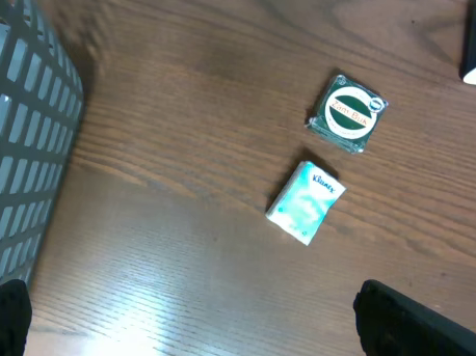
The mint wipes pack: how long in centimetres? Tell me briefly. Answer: I make the mint wipes pack about 7.3 centimeters.
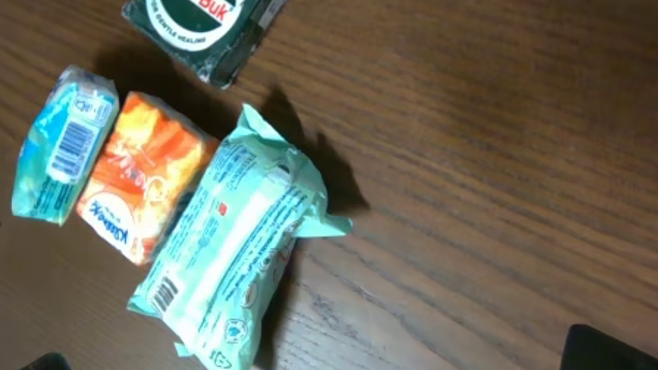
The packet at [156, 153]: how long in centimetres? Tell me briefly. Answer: I make the packet at [156, 153] about 7.5 centimeters.
